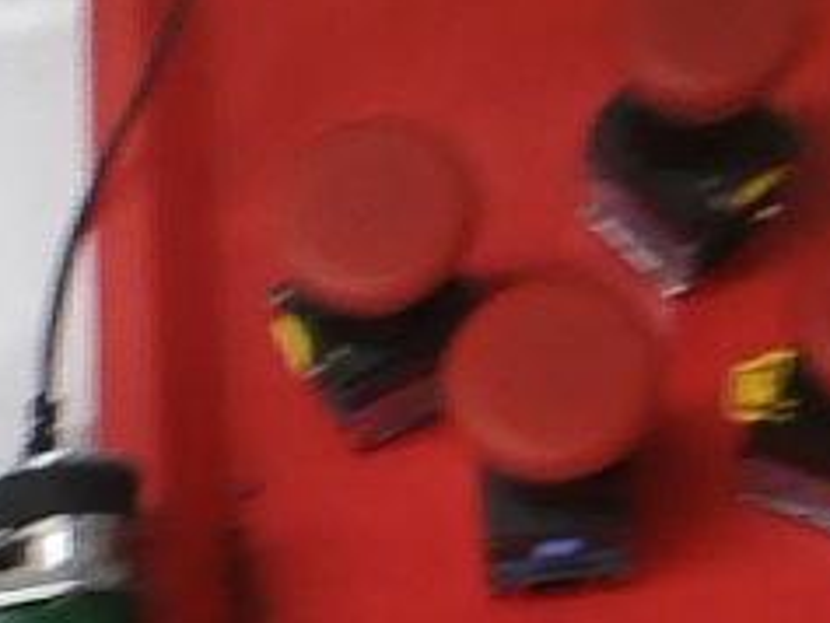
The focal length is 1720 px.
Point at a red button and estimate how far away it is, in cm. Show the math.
Position in the image: (555, 365)
Opposite edges: (446, 381), (660, 381)
Apparent size = 660 - 446 = 214 px
Physical size: about 3.7 cm
Distance from the camera = focal length * physical size / apparent size = 1720 * 3.7 / 214 = 29.7 cm
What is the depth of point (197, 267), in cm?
39.2
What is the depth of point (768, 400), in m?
0.333
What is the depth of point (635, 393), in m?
0.294
